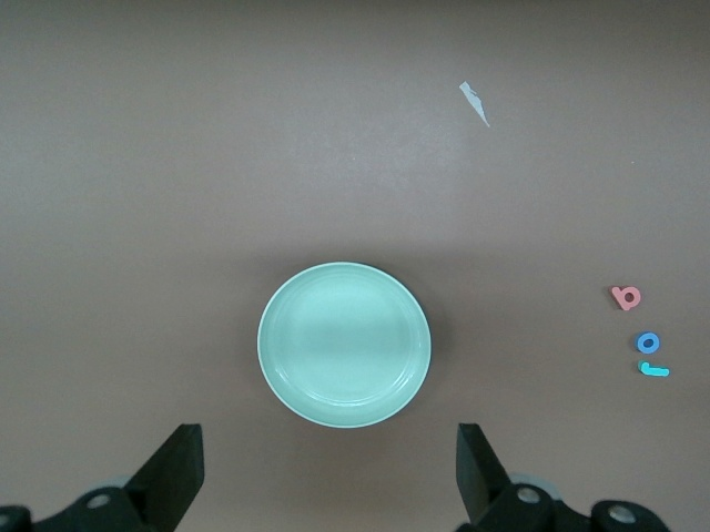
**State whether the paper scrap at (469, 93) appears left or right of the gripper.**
Right.

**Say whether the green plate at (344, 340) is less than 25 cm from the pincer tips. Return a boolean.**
False

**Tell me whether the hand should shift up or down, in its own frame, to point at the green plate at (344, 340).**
Down.

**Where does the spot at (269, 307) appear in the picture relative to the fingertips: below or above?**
Above.

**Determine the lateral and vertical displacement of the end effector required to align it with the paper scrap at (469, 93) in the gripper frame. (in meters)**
Right 0.130 m, up 0.227 m.

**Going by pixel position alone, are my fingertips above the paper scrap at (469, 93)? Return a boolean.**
False.

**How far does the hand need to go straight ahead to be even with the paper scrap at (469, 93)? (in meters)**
0.319 m.

